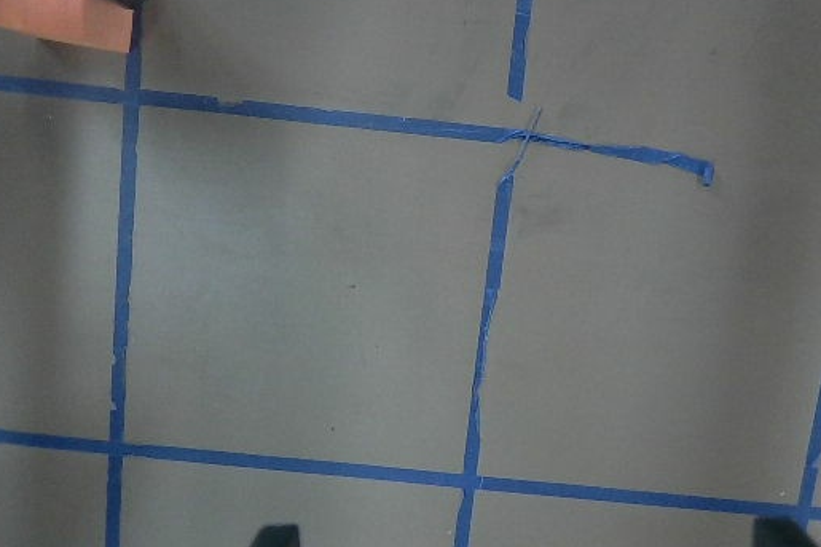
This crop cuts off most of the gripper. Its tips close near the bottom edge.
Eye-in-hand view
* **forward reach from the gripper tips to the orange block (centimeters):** 26.4
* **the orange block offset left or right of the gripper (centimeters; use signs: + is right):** -23.4
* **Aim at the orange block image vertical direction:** up
